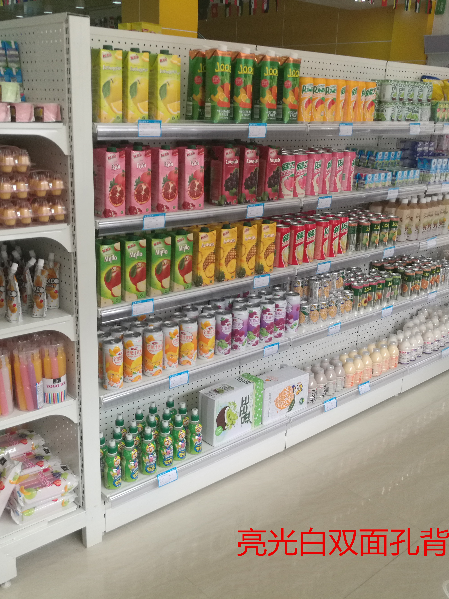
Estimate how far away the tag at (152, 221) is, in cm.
196.7
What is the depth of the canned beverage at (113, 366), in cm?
208.3
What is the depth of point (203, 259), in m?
2.197
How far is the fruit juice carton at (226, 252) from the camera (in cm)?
233.0
